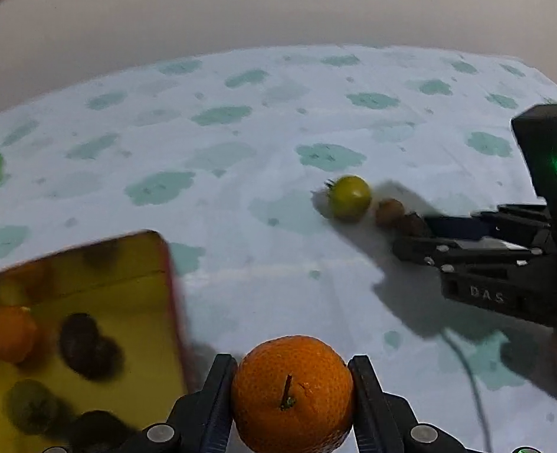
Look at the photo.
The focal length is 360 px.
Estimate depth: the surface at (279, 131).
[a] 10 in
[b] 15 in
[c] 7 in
b
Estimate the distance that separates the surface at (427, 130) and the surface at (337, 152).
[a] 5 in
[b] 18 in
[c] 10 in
a
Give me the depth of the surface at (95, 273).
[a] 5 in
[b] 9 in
b
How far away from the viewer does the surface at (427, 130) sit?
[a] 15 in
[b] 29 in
a
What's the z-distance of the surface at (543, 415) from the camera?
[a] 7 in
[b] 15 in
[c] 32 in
a
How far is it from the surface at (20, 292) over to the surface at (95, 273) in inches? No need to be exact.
3 in
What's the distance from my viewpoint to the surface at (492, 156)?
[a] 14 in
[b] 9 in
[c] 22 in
a
